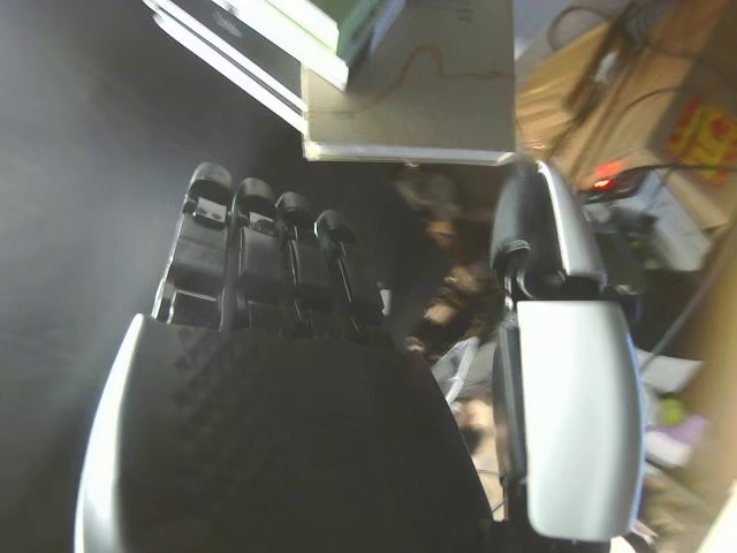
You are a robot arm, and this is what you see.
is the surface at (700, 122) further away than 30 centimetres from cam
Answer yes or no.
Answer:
Yes.
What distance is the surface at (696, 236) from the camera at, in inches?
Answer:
21.5 inches from the camera.
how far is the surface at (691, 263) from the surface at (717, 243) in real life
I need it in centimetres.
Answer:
The distance is about 4.2 centimetres.
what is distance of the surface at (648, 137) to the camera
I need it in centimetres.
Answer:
Roughly 50.9 centimetres.
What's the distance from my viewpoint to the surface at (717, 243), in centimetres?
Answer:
About 54.3 centimetres.
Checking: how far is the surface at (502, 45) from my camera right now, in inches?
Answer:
Maybe 10.9 inches.
